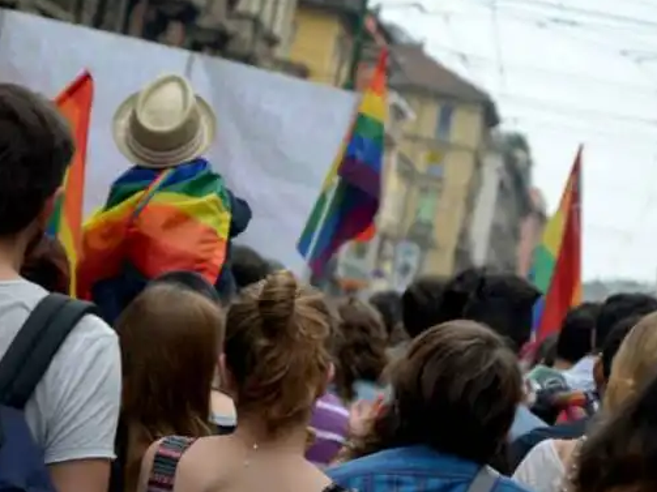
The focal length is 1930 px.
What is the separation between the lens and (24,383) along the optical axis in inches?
126

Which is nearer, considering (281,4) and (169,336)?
(169,336)

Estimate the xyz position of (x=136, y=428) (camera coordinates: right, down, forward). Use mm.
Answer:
(-452, 431, 4551)

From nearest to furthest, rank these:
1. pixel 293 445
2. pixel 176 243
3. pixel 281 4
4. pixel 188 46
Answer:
pixel 293 445
pixel 176 243
pixel 188 46
pixel 281 4

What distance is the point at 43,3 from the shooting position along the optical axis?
82.7ft

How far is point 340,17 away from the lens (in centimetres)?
6170

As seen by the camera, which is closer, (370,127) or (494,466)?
(494,466)

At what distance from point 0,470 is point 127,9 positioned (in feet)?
98.5

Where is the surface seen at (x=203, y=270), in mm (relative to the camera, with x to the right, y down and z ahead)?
(-434, 86, 6678)

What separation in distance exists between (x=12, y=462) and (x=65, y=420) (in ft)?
0.55

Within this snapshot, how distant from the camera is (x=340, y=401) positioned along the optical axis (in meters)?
6.68

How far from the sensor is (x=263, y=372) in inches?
159

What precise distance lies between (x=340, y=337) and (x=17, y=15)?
4.30 metres

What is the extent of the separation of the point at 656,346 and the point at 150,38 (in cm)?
3155

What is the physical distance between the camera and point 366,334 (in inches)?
268

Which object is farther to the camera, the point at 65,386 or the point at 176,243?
the point at 176,243

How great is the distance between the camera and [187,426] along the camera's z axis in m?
4.58

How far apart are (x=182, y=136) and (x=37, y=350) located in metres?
4.26

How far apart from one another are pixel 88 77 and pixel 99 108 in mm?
2327

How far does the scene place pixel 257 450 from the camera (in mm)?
4030

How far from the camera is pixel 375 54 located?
244 ft

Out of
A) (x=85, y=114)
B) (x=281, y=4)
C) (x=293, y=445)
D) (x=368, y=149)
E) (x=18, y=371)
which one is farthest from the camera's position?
(x=281, y=4)

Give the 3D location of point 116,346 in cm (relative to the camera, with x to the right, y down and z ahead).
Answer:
(-36, 17, 332)
